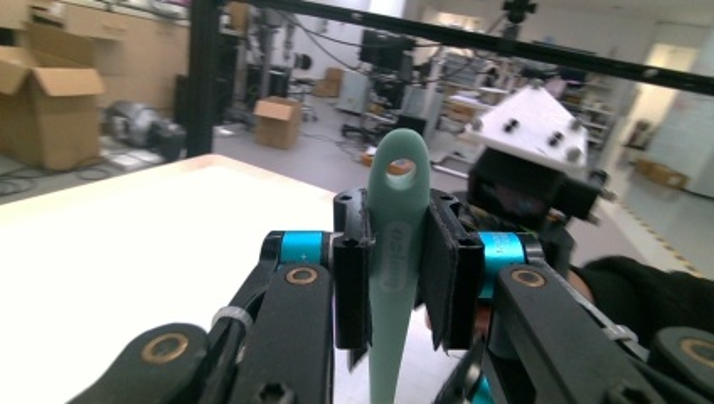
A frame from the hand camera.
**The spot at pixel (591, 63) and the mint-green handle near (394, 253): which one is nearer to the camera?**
the mint-green handle near (394, 253)

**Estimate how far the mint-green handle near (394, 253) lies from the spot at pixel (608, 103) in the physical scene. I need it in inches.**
225.4 in

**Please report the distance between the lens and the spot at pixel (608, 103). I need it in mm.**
4656 mm

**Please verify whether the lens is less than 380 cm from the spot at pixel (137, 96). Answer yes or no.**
yes

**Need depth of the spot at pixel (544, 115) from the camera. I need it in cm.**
18.5 cm

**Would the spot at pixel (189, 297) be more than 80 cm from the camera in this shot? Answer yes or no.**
no

